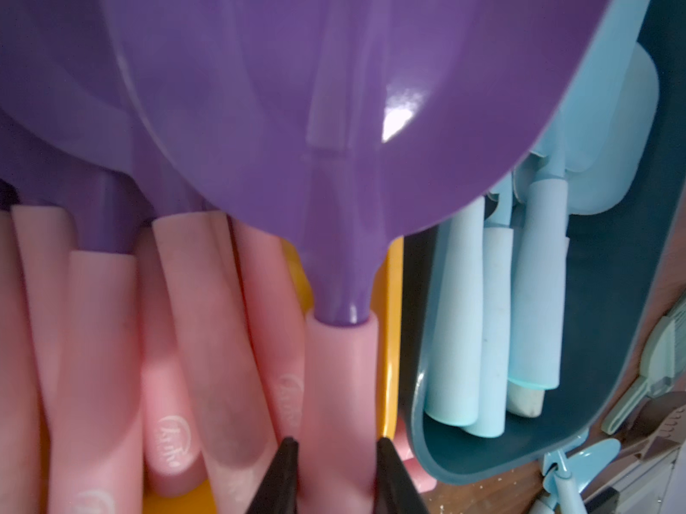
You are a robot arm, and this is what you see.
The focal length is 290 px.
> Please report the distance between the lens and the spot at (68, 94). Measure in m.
Estimated at 0.080 m.
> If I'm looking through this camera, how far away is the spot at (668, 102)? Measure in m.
0.175 m, roughly.
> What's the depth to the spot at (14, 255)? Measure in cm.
It's 8.8 cm away.
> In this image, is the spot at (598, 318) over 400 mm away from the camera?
No.
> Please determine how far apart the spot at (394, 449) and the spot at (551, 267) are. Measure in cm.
That's roughly 13.4 cm.
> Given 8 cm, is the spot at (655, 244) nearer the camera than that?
No.
